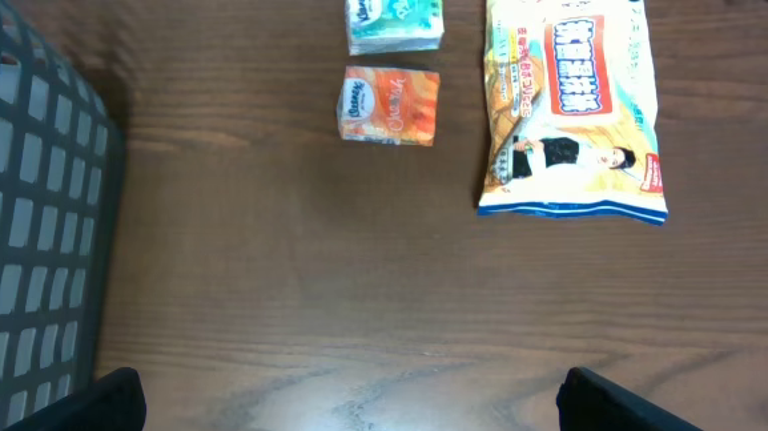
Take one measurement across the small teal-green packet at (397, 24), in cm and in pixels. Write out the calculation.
Real size: about 7.4 cm
Edges: (347, 28), (443, 21)
Size in the image = sqrt((443 - 347)^2 + (28 - 21)^2) = 96 px
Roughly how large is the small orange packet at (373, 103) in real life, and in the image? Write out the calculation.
Real size: about 7.3 cm
Edges: (339, 100), (436, 110)
Size in the image = sqrt((436 - 339)^2 + (110 - 100)^2) = 98 px
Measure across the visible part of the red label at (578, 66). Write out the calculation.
Real size: about 4.0 cm
Edges: (548, 70), (604, 64)
Size in the image = sqrt((604 - 548)^2 + (70 - 64)^2) = 56 px
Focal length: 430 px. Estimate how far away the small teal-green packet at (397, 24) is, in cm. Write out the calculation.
Distance = focal length * real size / size in the image = 430 * 7.4 / 96 = 33.1 cm
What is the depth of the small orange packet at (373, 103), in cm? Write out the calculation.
Distance = focal length * real size / size in the image = 430 * 7.3 / 98 = 32.0 cm
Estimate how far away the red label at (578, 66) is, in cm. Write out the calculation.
Distance = focal length * real size / size in the image = 430 * 4.0 / 56 = 30.7 cm
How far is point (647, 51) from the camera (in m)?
0.315
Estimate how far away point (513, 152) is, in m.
0.311
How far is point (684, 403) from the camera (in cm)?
31.8
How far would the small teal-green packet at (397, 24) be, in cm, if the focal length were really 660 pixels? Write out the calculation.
Distance = focal length * real size / size in the image = 660 * 7.4 / 96 = 50.9 cm
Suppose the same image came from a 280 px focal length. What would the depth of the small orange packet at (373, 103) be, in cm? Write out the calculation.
Distance = focal length * real size / size in the image = 280 * 7.3 / 98 = 20.9 cm
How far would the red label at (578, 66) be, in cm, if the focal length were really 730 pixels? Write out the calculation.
Distance = focal length * real size / size in the image = 730 * 4.0 / 56 = 52.1 cm
